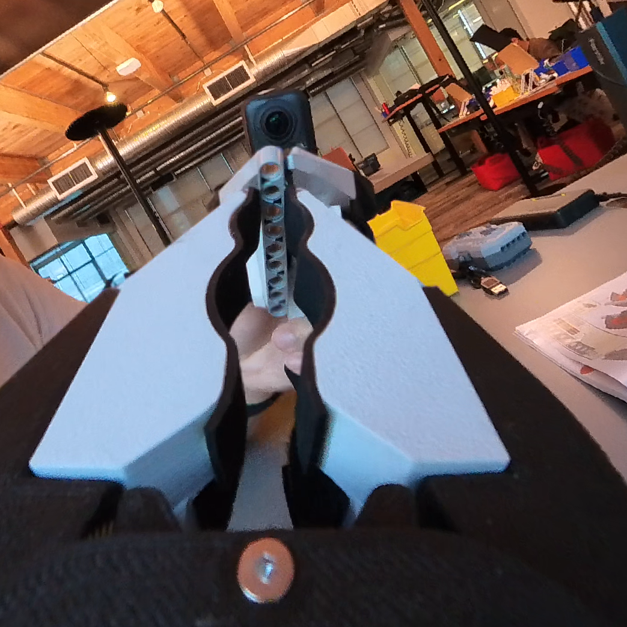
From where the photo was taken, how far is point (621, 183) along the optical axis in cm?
59.4

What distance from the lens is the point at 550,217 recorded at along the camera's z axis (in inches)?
22.15

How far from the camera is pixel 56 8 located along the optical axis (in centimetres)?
241.1

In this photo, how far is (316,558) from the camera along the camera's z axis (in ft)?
0.185

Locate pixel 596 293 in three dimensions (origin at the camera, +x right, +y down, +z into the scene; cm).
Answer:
(21.7, -2.1, 39.6)

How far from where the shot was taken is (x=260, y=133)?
30.1 cm

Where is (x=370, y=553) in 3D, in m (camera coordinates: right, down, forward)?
(0.006, 0.025, 0.057)

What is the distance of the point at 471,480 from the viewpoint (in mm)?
69

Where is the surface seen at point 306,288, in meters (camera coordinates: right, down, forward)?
(-0.002, -0.006, 0.104)

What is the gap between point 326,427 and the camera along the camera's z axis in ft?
0.244

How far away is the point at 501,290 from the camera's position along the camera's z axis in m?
0.484

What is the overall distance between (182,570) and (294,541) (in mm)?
12

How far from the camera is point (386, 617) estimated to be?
5.3 centimetres
